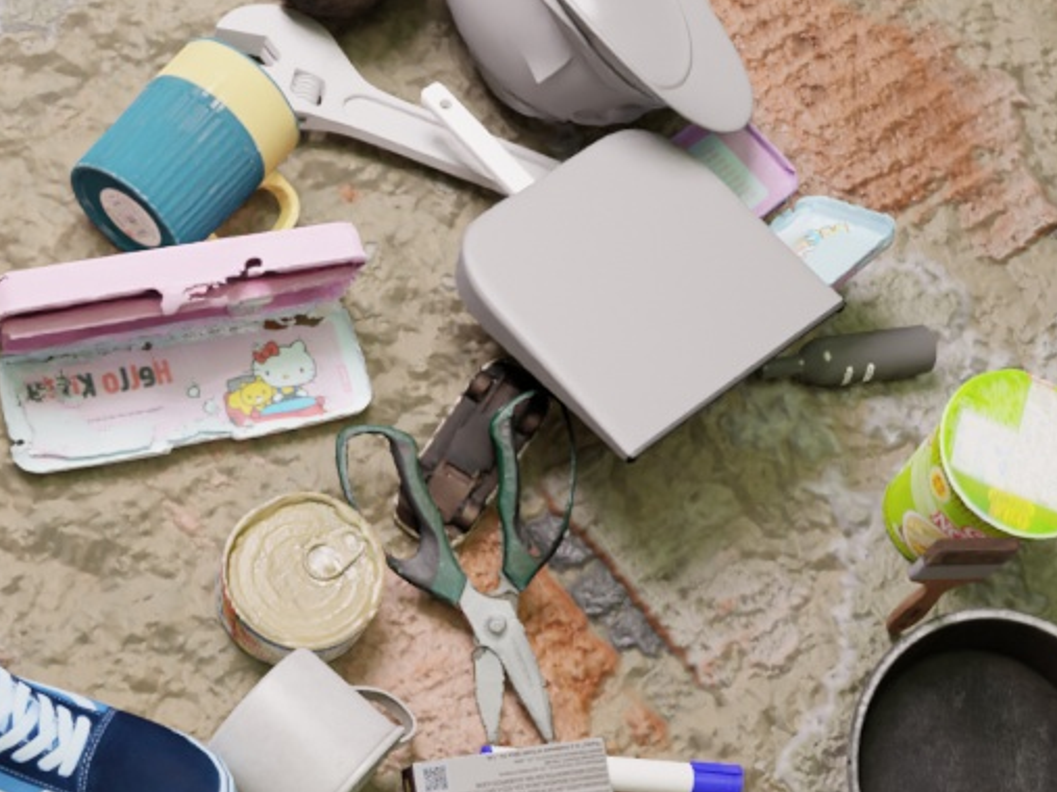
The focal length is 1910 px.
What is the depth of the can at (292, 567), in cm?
100.4
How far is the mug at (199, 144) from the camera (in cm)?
106.5
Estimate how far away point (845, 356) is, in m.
1.129
